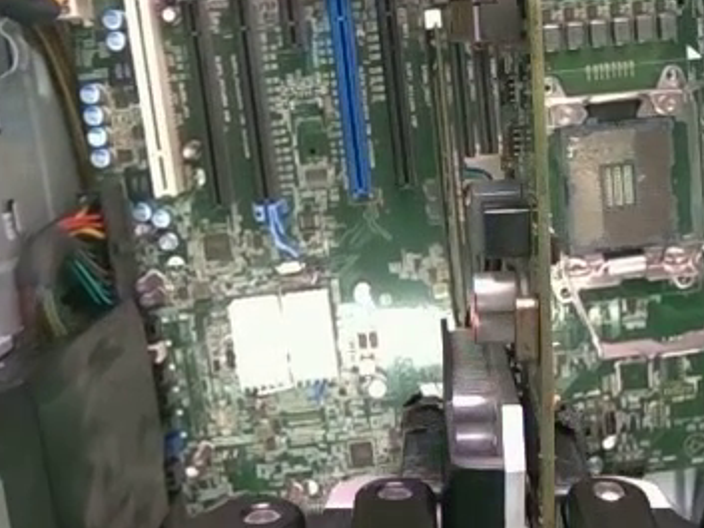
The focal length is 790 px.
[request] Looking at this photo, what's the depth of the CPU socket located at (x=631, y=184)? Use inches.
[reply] roughly 13.4 in
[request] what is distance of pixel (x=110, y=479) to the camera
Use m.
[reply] roughly 0.305 m
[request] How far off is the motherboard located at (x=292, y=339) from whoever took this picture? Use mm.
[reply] roughly 364 mm
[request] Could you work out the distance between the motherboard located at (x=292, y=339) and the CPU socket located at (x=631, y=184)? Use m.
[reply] roughly 0.168 m
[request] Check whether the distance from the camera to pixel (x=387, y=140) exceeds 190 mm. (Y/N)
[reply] Y
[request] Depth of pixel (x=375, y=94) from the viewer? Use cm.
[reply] roughly 33.8 cm
